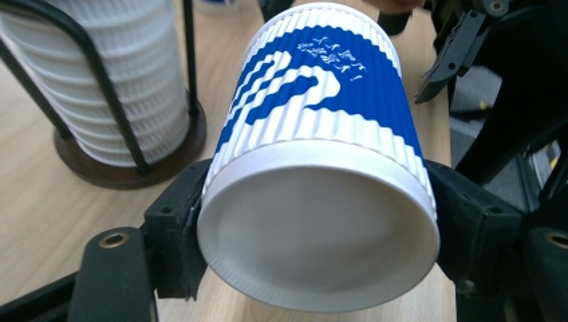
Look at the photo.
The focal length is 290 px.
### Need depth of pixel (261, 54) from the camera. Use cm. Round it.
Maybe 9 centimetres.

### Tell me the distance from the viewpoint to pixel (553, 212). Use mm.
It's about 264 millimetres away.

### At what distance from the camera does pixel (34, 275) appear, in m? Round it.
Depth: 0.16 metres.

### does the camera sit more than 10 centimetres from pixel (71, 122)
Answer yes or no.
Yes

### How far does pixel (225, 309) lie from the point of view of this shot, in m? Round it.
Its depth is about 0.17 metres.

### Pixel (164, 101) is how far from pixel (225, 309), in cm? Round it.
Roughly 13 centimetres in a straight line.

